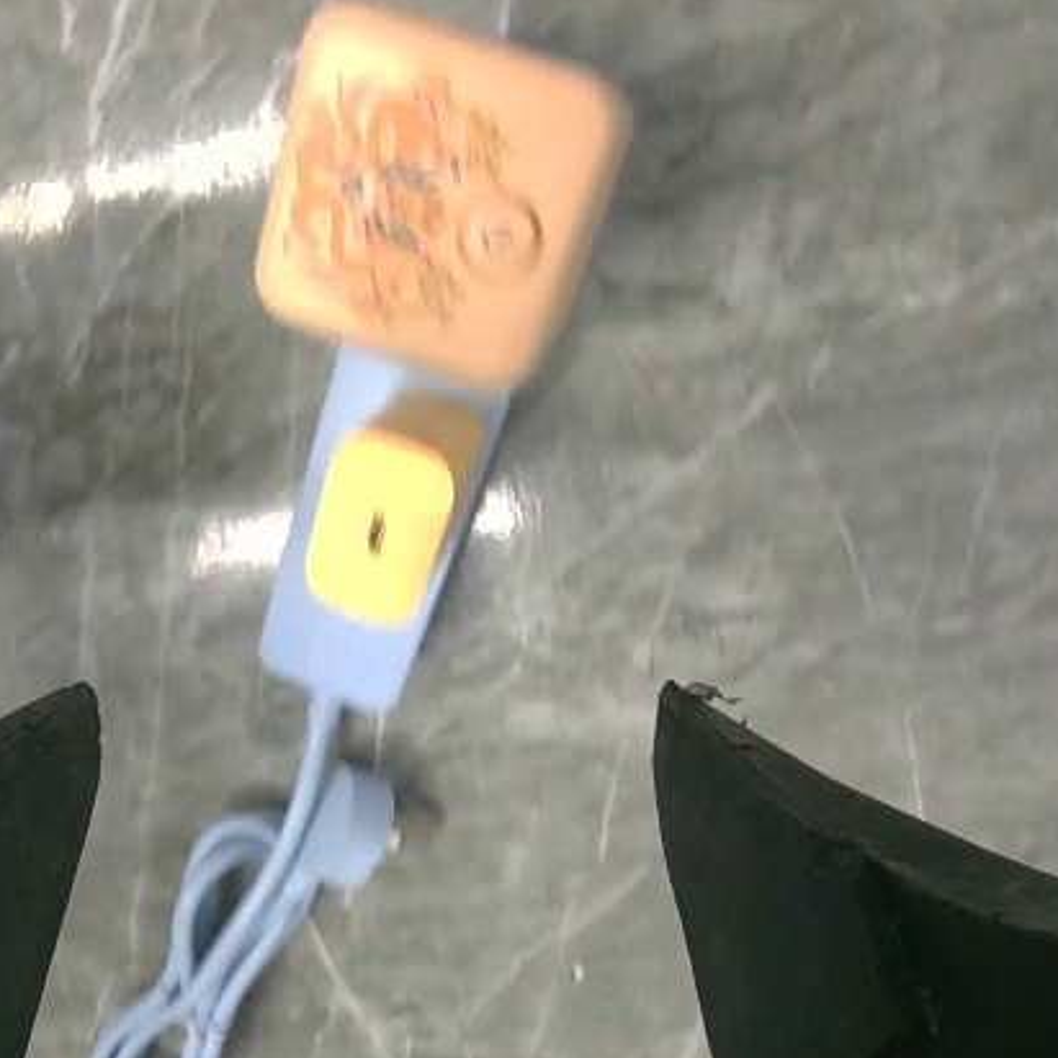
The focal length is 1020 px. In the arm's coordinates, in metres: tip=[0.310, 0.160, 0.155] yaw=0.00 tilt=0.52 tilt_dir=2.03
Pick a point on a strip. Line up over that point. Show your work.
Strip: at (356, 642)
Where the gripper would land: (525, 447)
Gap right in the picture ≈ -0.041 m
Gap up in the picture ≈ -0.051 m
Picture right, in the arm's axes = (cos(yaw), sin(yaw)) = (cos(0.00), sin(0.00)) = (1.000, 0.000)
Picture up, in the arm's axes = (-sin(yaw), cos(yaw)) = (0.000, 1.000)
Move = gap right * picture right + gap up * picture up = -0.041 * (1.000, 0.000) + (-0.051) * (0.000, 1.000) = (-0.041, -0.051) m
Target = tip + move = (0.310, 0.160) + (-0.041, -0.051) = (0.269, 0.109) m
Length of the move = sqrt((-0.041)^2 + (-0.051)^2) = 0.065 m
Lined up before the move (within 0.02 m)? 0.065 >= 0.02, so no
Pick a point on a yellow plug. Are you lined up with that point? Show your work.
Yellow plug: at (387, 518)
Where the gripper would land: (525, 447)
Gap right in the picture ≈ -0.019 m
Gap up in the picture ≈ 0.002 m
Picture right, in the arm's axes = (cos(yaw), sin(yaw)) = (cos(0.00), sin(0.00)) = (1.000, 0.000)
Picture up, in the arm's axes = (-sin(yaw), cos(yaw)) = (0.000, 1.000)
Move = gap right * picture right + gap up * picture up = -0.019 * (1.000, 0.000) + 0.002 * (0.000, 1.000) = (-0.019, 0.002) m
Target = tip + move = (0.310, 0.160) + (-0.019, 0.002) = (0.291, 0.162) m
Length of the move = sqrt((-0.019)^2 + 0.002^2) = 0.019 m
Lined up (within 0.02 m)? 0.019 < 0.02, so yes
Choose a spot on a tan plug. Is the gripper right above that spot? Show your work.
Tan plug: at (438, 194)
Where the gripper would land: (525, 447)
Gap right in the picture ≈ -0.004 m
Gap up in the picture ≈ 0.069 m
Picture right, in the arm's axes = (cos(yaw), sin(yaw)) = (cos(0.00), sin(0.00)) = (1.000, 0.000)
Picture up, in the arm's axes = (-sin(yaw), cos(yaw)) = (0.000, 1.000)
Move = gap right * picture right + gap up * picture up = -0.004 * (1.000, 0.000) + 0.069 * (0.000, 1.000) = (-0.004, 0.069) m
Target = tip + move = (0.310, 0.160) + (-0.004, 0.069) = (0.306, 0.229) m
Length of the move = sqrt((-0.004)^2 + 0.069^2) = 0.069 m
Lined up (within 0.02 m)? 0.069 >= 0.02, so no
